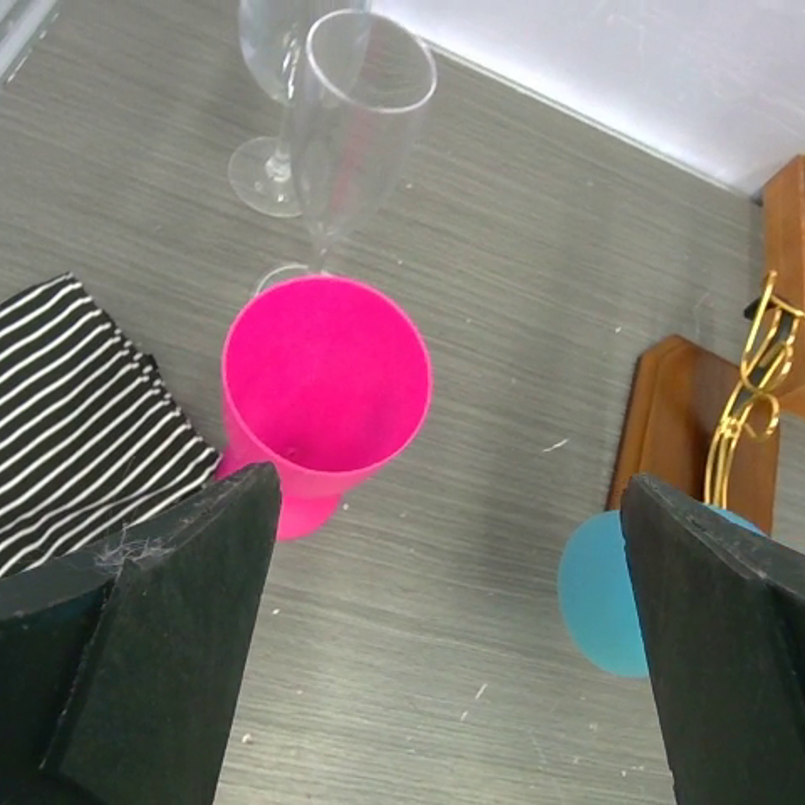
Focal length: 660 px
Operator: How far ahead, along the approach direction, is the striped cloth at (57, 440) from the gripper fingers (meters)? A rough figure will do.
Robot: 0.12 meters.
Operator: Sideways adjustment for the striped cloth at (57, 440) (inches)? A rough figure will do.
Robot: 8 inches left.
